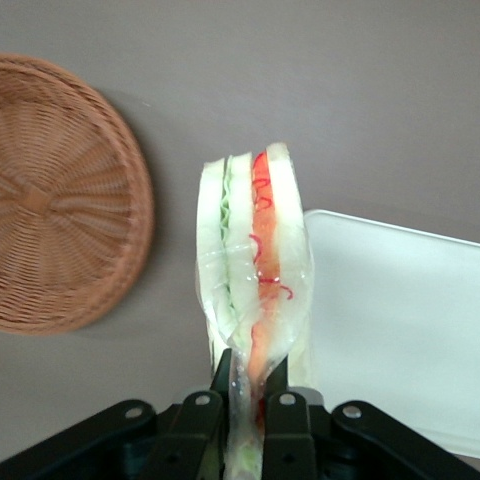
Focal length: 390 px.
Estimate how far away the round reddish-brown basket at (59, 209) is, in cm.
40.5
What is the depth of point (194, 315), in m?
0.475
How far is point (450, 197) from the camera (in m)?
0.442
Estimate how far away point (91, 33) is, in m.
0.423
